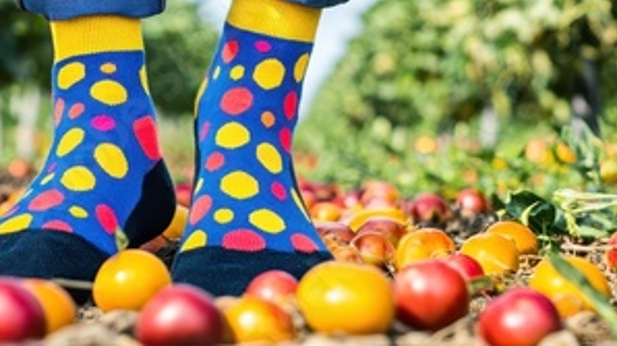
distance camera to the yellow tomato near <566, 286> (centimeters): 158
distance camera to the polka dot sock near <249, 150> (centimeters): 181
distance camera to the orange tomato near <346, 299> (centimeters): 143
